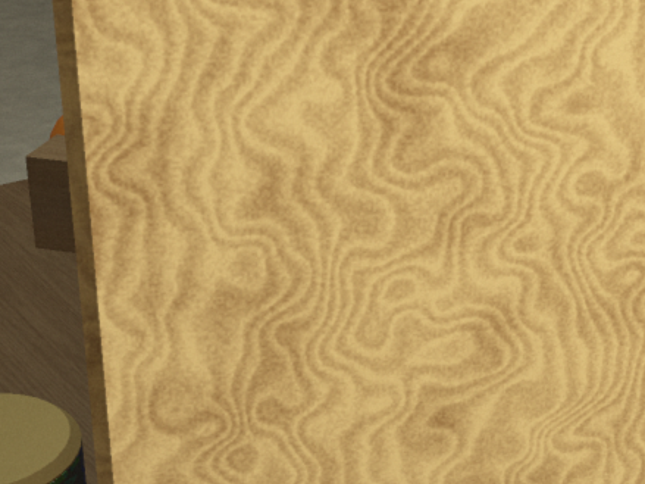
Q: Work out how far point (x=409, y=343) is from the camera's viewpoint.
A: 267mm
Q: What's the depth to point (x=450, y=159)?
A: 249mm
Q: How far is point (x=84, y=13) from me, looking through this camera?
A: 221mm
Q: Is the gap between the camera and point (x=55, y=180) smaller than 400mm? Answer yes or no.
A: no
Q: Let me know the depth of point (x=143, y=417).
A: 260mm
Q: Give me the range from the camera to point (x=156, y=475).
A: 267mm
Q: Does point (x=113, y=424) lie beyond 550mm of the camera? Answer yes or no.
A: no
